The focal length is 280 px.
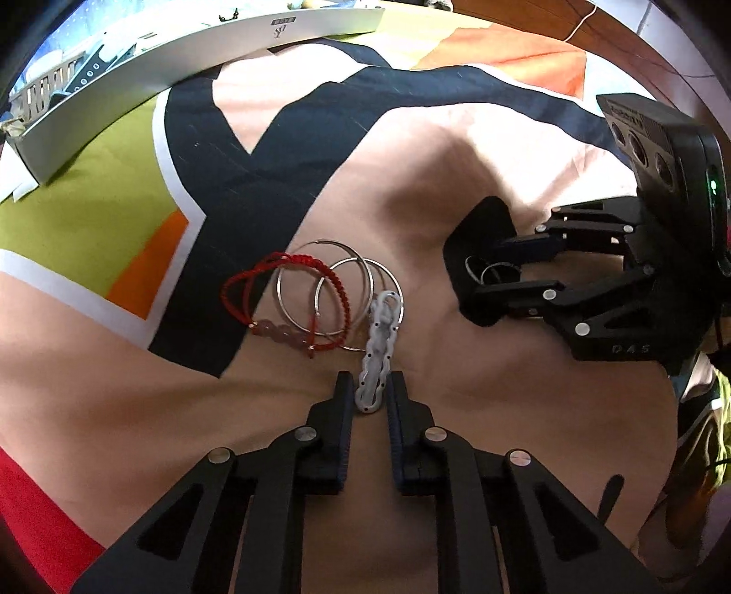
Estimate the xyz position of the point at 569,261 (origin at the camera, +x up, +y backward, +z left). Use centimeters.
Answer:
(3.2, -15.3, -13.8)

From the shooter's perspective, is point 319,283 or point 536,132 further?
point 536,132

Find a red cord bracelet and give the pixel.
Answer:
(283, 297)

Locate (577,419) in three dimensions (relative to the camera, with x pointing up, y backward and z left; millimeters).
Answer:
(-53, -97, -100)

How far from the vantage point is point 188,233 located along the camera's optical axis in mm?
102

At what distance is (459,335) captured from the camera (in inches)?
5.28

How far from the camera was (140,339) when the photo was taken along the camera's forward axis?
89 millimetres

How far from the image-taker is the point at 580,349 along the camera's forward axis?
0.094 meters

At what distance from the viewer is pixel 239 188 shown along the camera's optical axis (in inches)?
4.40

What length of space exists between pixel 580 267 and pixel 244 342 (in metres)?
0.206

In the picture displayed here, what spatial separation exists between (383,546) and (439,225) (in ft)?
0.523

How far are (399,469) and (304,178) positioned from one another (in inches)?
5.00

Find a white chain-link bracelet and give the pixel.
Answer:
[378,347]

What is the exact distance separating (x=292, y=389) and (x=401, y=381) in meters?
0.045

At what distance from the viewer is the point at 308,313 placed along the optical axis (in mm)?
123

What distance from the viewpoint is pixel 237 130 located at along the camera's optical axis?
0.361 ft

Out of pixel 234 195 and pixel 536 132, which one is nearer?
pixel 234 195

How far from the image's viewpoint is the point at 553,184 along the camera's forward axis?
180 mm

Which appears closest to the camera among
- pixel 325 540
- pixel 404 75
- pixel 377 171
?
pixel 325 540
